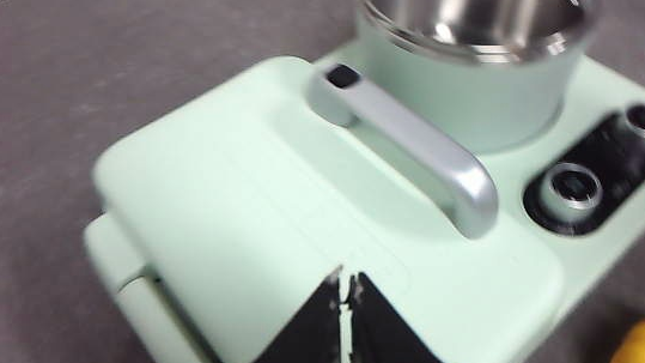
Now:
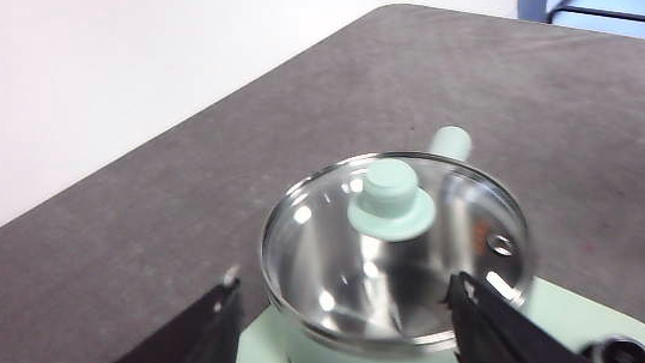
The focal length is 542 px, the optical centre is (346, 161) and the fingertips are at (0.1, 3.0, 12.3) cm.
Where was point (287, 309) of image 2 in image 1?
[378, 18]
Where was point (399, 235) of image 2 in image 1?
out of view
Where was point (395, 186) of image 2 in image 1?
out of view
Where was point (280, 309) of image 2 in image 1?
[371, 21]
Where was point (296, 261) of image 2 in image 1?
out of view
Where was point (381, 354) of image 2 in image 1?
[451, 58]
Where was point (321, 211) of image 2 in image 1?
out of view
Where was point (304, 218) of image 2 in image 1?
out of view
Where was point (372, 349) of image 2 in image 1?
[445, 53]
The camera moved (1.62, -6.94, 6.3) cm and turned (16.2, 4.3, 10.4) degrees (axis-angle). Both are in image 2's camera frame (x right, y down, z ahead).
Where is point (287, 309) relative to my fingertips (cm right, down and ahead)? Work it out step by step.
In image 1: (378, 18)
Lens distortion: small
Without the rotation = (378, 18) rotated by (-16.2, -4.3, -10.4) degrees = (325, 174)
Disparity in y = 174 - 309 = -135 px
Pixels from centre = 174 - 161 = 13 px
Depth = (focal length * move down - pixels from centre * move ahead) / disparity = (542 * (-6.94) - 13 * 6.3) / (-135) = (-3761.48 - 81.9) / (-135) = -3843.38 / (-135) = 28.5 cm
Right of the camera = (x - centre x) * depth / focal length = (287 - 346) * 28.5 / 542 = -3.1 cm
Down from the camera = (y - centre y) * depth / focal length = (309 - 161) * 28.5 / 542 = 7.8 cm
Offset = (right, down, depth) - fingertips = (-3.1, 7.8, 28.5) - (0.1, 3.0, 12.3) = (-3.2, 4.8, 16.2) cm
Between the fingers? no
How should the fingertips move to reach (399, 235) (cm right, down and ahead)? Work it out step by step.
In image 1: out of view, so can't triangulate
Estimated depth ~ 29.8 cm
Right of the camera = (x - centre x) * depth / focal length = (399 - 346) * 29.8 / 542 = 2.9 cm
Down from the camera = (y - centre y) * depth / focal length = (235 - 161) * 29.8 / 542 = 4.1 cm
Offset = (right, down, depth) - fingertips = (2.9, 4.1, 29.8) - (0.1, 3.0, 12.3) = (2.8, 1.1, 17.5) cm
Between the fingers? no
